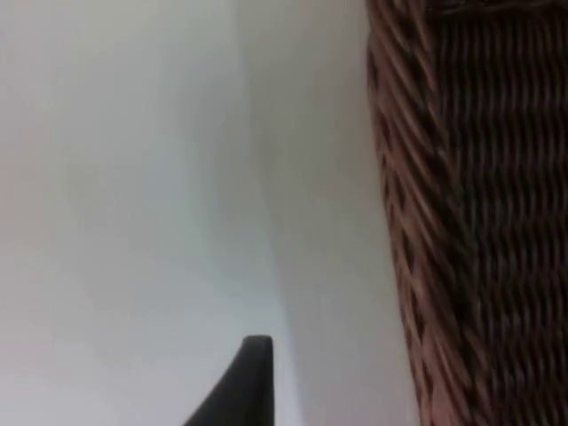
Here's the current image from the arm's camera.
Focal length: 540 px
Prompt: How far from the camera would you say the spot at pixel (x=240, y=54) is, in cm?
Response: 21.1cm.

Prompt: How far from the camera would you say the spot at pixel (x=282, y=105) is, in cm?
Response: 21.5cm.

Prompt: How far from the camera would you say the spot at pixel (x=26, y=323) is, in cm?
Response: 18.4cm.

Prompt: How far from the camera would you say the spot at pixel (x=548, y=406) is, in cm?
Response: 23.3cm.

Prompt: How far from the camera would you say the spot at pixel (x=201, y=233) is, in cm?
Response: 20.3cm.

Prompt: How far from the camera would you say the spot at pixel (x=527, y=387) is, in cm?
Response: 23.1cm.

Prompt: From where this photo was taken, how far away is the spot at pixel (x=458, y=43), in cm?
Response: 23.2cm.

